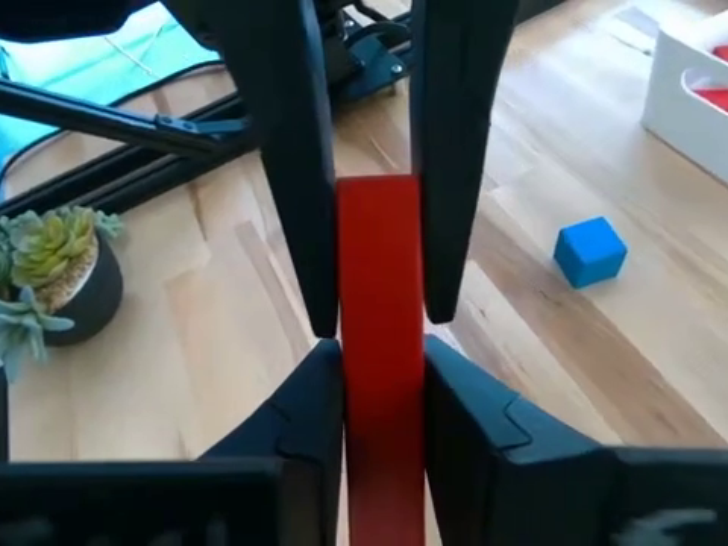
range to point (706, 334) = 30.8 cm
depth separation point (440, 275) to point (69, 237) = 25.0 cm
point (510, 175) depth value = 40.4 cm
